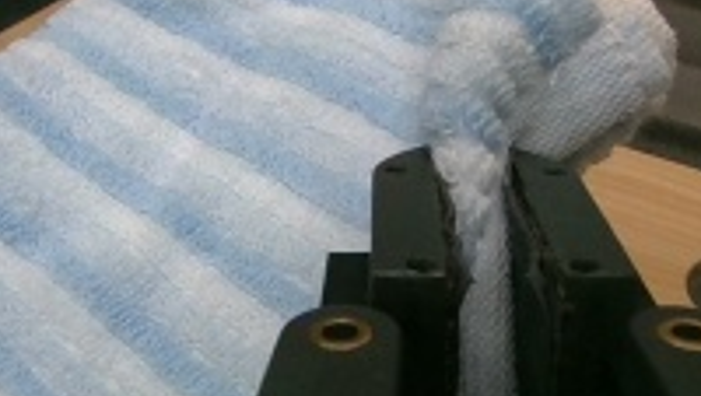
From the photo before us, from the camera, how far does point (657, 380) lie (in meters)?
0.061

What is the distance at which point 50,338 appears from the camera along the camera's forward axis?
11.2 centimetres

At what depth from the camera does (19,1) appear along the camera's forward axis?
1.562m

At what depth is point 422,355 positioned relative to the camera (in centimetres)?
7.7

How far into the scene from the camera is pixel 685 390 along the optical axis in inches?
2.31

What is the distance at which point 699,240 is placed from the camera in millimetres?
400

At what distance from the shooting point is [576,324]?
2.88 inches

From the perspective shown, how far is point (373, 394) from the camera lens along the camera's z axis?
0.061 meters

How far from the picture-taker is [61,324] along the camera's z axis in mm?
114
